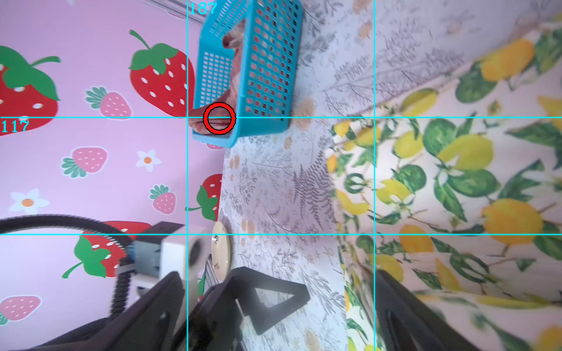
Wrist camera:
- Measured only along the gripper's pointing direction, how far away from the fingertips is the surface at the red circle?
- about 35.6 cm
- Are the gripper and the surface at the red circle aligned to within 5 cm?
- no
